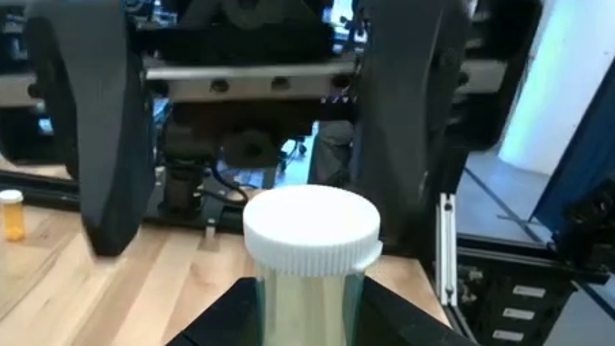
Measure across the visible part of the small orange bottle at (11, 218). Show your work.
Actual size ≈ 6.7 cm
Edges: (9, 190), (14, 241)
Apparent size = √((14 - 9)² + (241 - 190)²) = 51 px
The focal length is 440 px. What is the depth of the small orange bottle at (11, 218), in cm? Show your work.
Distance = focal length × actual size / apparent size = 440 × 6.7 / 51 = 57.8 cm
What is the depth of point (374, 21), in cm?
12.1
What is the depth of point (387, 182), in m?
0.102
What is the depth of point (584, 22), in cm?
305.6
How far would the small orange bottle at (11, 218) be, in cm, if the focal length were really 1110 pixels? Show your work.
Distance = focal length × actual size / apparent size = 1110 × 6.7 / 51 = 145.8 cm
